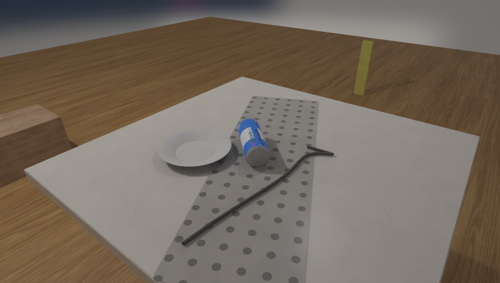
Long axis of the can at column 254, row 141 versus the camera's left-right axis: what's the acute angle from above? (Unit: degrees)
81°
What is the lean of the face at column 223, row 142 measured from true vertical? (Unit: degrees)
68°
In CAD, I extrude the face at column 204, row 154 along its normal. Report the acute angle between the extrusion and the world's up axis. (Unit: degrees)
0°
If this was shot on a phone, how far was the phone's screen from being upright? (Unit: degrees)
31°
